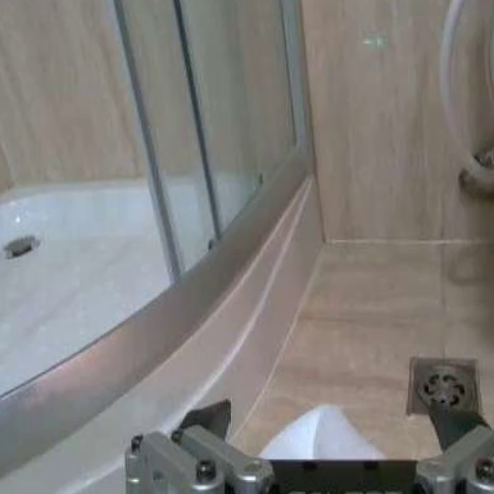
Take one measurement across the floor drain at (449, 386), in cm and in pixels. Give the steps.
Real size ≈ 9.5 cm
Endpoints: (409, 386), (477, 386)
Size in pixels = 477 - 409 = 68 px
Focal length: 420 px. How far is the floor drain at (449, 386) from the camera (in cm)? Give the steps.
Depth = focal length * real size / size in pixels = 420 * 9.5 / 68 = 58.7 cm
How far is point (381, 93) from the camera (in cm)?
81.5
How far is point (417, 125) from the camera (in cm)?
81.9
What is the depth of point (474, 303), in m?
0.74
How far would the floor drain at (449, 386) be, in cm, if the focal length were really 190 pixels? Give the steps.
Depth = focal length * real size / size in pixels = 190 * 9.5 / 68 = 26.5 cm
